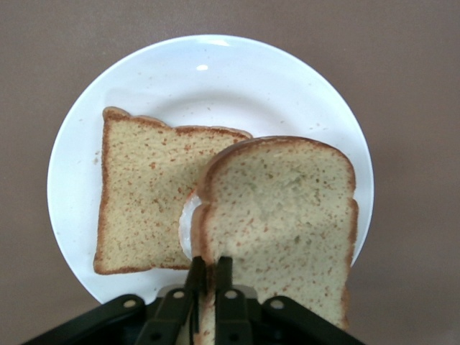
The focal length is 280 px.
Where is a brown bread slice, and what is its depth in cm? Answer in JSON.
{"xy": [144, 193], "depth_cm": 19.0}
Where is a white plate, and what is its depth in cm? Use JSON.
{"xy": [215, 72], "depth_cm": 18.2}
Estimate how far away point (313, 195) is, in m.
0.166
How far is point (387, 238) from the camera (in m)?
0.241
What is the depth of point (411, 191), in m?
0.233
